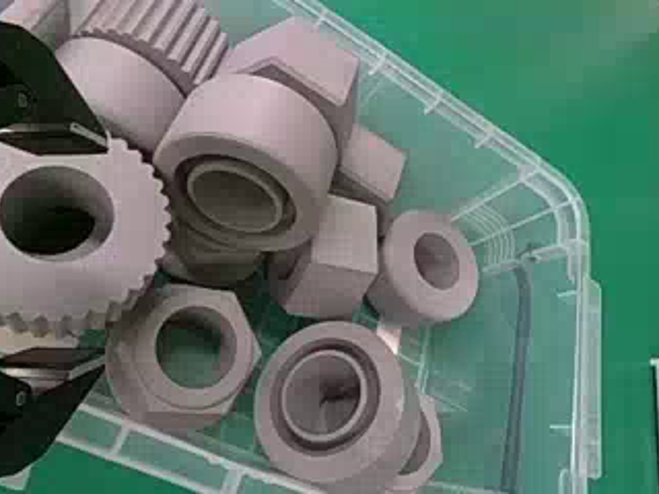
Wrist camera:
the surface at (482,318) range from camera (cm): 38
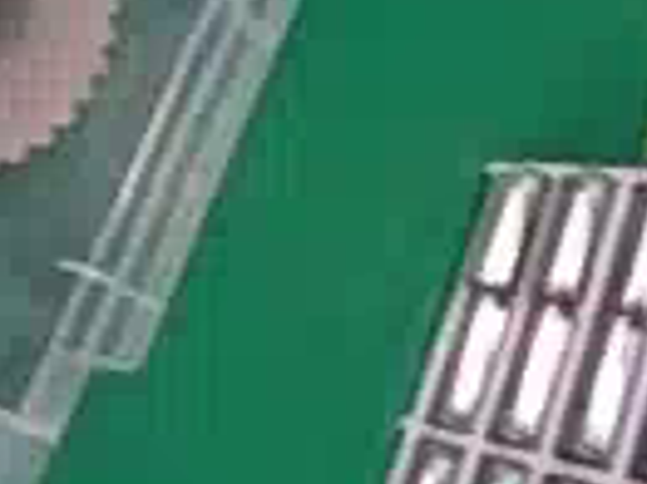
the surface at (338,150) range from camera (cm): 55
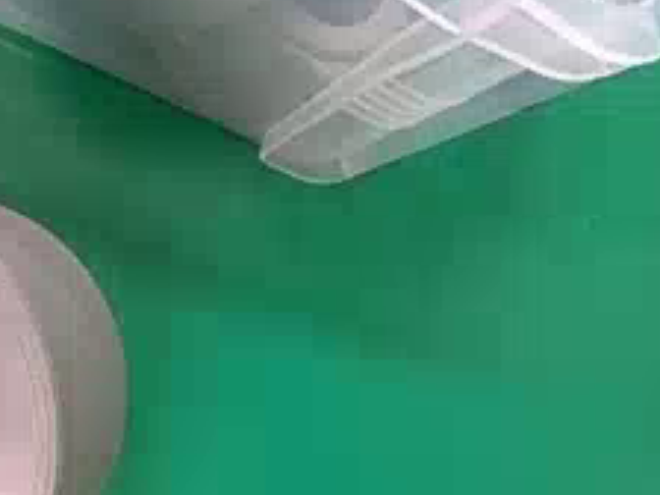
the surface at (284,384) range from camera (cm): 25
